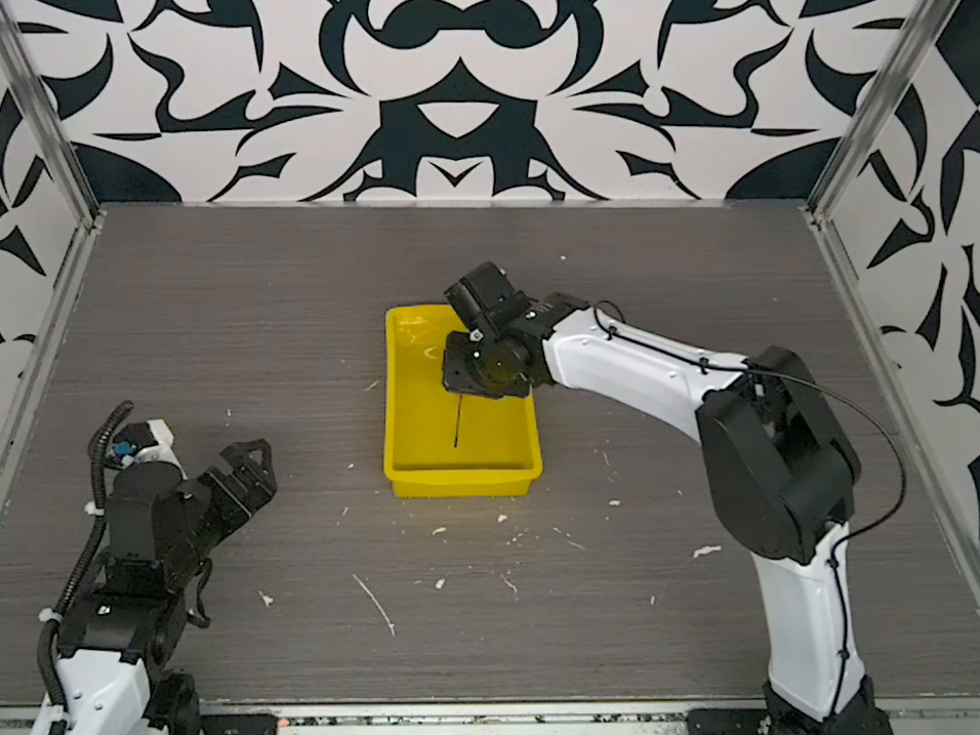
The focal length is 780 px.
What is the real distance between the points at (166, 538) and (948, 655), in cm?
80.8
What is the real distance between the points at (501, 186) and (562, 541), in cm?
59.4
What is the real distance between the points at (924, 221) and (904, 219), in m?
0.04
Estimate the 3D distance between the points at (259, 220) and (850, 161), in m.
0.92
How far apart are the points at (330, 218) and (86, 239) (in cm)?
39.8
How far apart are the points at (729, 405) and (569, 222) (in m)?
0.75
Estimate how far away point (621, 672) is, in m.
0.81
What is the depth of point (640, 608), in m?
0.85
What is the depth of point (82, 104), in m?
1.14
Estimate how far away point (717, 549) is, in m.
0.89
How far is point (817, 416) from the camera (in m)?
0.56
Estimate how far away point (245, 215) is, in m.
1.25
